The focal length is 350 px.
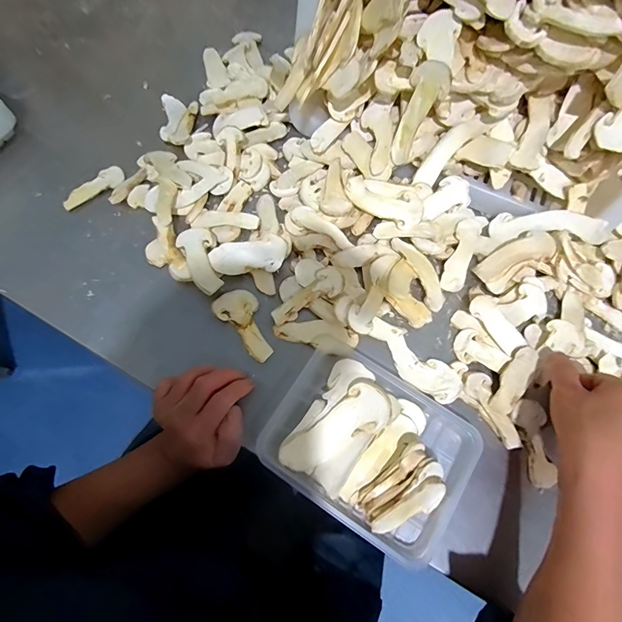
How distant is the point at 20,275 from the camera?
396mm

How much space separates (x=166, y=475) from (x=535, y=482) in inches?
14.07

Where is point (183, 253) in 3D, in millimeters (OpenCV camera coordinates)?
(-143, -64, 397)

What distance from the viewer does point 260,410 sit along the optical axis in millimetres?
353

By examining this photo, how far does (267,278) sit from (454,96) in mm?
285

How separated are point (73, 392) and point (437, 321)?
3.954ft

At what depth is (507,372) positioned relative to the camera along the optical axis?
0.356 meters

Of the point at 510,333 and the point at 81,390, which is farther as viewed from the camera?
the point at 81,390

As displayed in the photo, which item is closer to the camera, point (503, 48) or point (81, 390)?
point (503, 48)

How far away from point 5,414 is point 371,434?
1.233 m

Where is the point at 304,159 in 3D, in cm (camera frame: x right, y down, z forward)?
(-0.8, -19.3, 45.2)

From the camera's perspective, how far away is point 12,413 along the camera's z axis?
3.518 feet

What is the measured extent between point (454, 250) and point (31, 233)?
0.489 metres

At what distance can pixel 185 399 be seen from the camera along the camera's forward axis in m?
0.331

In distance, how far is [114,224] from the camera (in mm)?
415

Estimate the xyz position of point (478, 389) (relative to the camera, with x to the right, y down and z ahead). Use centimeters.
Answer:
(16.9, 8.0, 36.0)

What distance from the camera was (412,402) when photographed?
35.1 centimetres

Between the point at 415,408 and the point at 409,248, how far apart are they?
0.174 meters

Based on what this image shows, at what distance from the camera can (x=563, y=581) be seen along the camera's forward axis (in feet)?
0.818

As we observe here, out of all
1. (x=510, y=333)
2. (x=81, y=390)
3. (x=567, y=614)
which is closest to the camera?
(x=567, y=614)

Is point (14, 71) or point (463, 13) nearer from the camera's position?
point (463, 13)

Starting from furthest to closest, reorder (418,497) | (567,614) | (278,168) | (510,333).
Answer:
(278,168) > (510,333) > (418,497) > (567,614)

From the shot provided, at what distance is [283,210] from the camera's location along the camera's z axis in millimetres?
429
